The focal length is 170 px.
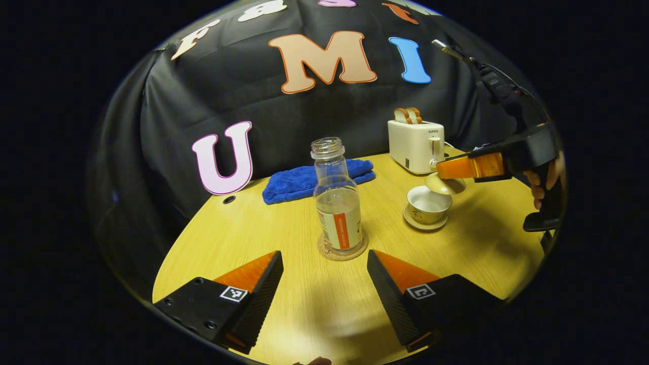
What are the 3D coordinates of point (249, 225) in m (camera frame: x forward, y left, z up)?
(0.359, 0.186, -0.114)

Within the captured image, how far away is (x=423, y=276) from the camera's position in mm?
83

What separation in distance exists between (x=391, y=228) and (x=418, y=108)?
0.593 m

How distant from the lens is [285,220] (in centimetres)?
36.0

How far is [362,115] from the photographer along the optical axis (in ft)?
1.813

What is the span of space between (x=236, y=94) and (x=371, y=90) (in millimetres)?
508

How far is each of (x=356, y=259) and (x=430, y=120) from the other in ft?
2.206

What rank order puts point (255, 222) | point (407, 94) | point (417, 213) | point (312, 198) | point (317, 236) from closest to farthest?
point (417, 213) < point (317, 236) < point (255, 222) < point (312, 198) < point (407, 94)

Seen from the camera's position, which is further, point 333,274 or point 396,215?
point 396,215

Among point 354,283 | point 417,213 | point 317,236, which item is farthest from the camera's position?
point 317,236

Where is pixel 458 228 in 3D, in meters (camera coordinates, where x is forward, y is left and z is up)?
(0.221, -0.254, -0.094)

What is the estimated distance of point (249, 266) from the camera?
105 millimetres

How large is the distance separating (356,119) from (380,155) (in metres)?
0.192

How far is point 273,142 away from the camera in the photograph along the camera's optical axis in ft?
1.868

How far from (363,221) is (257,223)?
9.77 inches

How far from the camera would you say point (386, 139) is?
613 millimetres

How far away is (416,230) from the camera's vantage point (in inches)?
9.87

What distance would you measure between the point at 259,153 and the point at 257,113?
0.576 ft

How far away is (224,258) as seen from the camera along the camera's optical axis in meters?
0.258

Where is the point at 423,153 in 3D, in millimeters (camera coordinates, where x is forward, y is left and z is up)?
(383, -275, 99)

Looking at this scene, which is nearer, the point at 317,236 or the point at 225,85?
the point at 317,236

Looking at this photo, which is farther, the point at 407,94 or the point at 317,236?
the point at 407,94

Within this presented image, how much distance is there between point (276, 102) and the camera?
1.598ft
